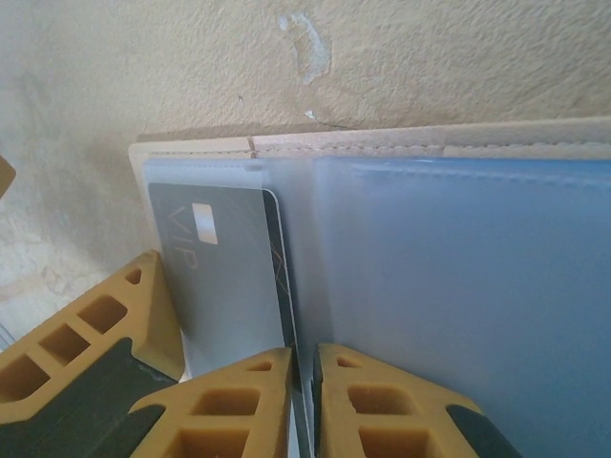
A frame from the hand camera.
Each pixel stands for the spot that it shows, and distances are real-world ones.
Q1. Distance, the point at (136, 260) to the point at (368, 135)? Reply in plain English.
A1. About 3.4 inches.

Q2. How much farther from the camera is the point at (31, 291) than the point at (368, 135)? Reply in plain English.
A2. My estimate is 8.7 inches.

Q3. i need the depth for the point at (218, 33)
Reply in plain English.
A3. The point at (218, 33) sits about 3.4 inches away.

